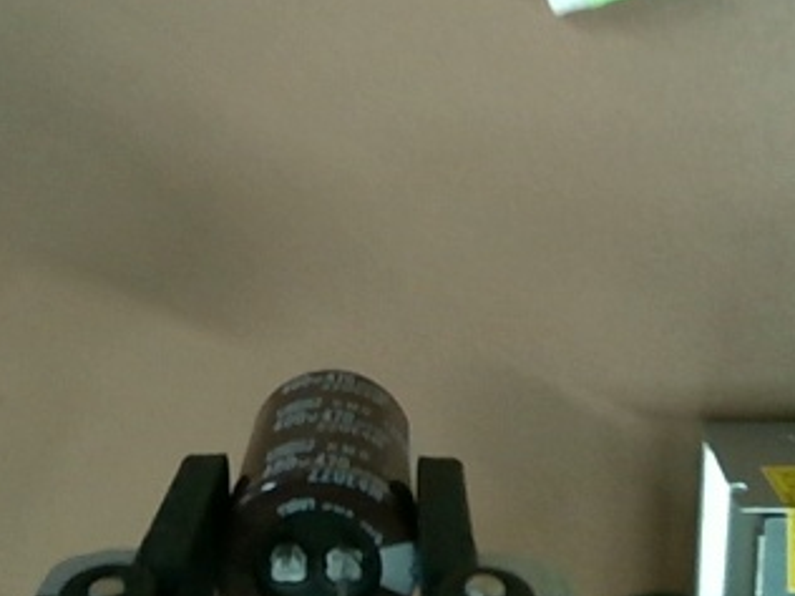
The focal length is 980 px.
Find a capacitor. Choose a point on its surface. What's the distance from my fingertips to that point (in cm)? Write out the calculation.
Where the fingertips would meet: at (319, 550), depth ≈ 16.4 cm
Capacitor: at (330, 504), depth ≈ 14.2 cm
Forward = object depth − fingertip depth = 14.2 − 16.4 = -2.2 cm
Right of the fingertips ≈ 0.3 cm
Down from the fingertips ≈ -1.5 cm
Total distance = √(forward² + right² + down²) = √((-2.2)² + 0.3² + (-1.5)²) = 2.7 cm
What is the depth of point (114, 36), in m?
0.236
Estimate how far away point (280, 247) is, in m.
0.245
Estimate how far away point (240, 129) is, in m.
0.239
